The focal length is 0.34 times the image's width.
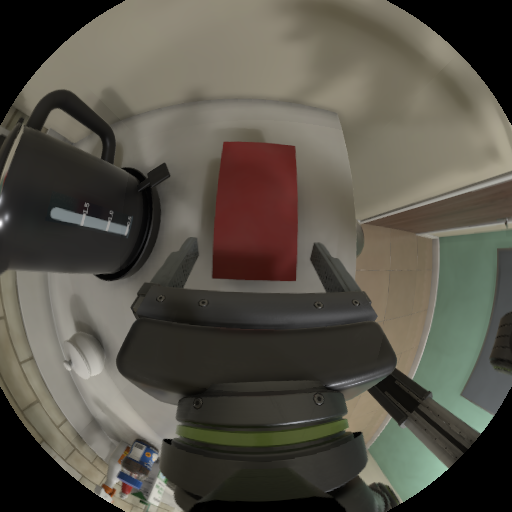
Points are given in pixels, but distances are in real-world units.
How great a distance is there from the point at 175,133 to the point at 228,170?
0.591 ft

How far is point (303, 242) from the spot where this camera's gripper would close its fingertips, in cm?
9.1

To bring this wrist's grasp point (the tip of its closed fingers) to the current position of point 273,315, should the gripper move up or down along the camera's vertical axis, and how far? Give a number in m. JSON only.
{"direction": "down", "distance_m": 0.031}

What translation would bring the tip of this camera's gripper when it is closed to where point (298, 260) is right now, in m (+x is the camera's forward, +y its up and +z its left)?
(0.062, -0.013, -0.057)

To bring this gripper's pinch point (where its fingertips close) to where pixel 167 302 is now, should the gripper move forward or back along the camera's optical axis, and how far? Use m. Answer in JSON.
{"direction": "back", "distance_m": 0.097}

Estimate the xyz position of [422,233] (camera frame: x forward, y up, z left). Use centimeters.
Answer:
(110.1, 21.5, -159.4)

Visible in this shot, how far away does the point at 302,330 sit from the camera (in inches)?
2.36

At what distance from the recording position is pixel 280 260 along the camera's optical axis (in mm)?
153

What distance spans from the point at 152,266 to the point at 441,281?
2299mm

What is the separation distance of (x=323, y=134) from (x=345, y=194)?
4.58 inches

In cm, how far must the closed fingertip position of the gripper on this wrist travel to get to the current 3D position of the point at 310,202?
12.1

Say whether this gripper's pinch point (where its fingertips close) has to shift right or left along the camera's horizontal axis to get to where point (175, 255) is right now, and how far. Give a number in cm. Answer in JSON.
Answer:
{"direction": "left", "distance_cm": 6.2}

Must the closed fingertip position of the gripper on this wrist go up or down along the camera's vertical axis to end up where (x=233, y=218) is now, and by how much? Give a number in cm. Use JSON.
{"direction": "up", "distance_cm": 2.6}

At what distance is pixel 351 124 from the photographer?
25.7 centimetres

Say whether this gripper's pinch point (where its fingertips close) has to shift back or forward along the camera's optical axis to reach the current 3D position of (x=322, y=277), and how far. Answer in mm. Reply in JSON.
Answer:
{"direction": "back", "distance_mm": 28}

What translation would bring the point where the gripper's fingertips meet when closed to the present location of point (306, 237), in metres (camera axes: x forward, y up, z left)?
(0.063, 0.018, -0.069)

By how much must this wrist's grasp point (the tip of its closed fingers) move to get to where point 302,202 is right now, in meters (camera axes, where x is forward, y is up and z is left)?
(0.064, 0.067, -0.065)

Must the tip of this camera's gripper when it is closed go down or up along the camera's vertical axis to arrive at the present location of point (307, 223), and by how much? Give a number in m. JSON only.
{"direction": "up", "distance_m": 0.037}

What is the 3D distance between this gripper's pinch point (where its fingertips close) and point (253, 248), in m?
0.012

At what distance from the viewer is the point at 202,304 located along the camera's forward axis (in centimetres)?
6.8
